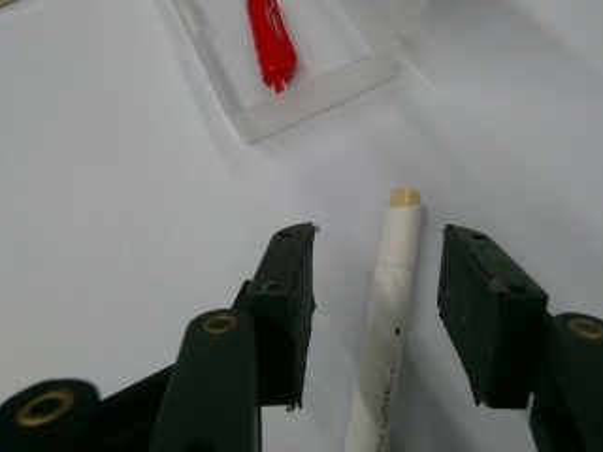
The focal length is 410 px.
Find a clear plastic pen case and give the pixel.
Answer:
(315,104)

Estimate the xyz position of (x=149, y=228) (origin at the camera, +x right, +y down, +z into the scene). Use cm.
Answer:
(-5.8, 0.1, 16.4)

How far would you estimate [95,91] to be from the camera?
19.6 centimetres

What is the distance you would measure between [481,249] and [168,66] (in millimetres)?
168

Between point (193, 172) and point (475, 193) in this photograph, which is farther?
point (193, 172)

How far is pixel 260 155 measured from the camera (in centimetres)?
16.7

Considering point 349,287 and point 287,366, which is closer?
point 287,366

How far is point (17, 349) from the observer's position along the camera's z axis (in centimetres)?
15.5

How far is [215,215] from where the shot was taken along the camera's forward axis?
161mm

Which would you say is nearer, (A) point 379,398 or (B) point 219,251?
(A) point 379,398

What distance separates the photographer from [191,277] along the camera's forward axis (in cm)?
15.3

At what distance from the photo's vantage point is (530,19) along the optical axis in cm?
16.8

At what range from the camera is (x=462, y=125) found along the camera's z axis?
0.156 meters

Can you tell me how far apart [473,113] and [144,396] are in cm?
14.8

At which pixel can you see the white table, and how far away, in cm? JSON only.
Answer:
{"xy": [80, 234], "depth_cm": 16.9}

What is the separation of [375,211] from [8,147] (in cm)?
16.5

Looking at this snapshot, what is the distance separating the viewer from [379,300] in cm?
13.0

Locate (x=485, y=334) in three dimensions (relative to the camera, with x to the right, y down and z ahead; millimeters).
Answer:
(34, 20, 72)

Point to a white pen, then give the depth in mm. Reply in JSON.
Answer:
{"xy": [387, 311], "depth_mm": 128}

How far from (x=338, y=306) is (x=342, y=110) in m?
0.081
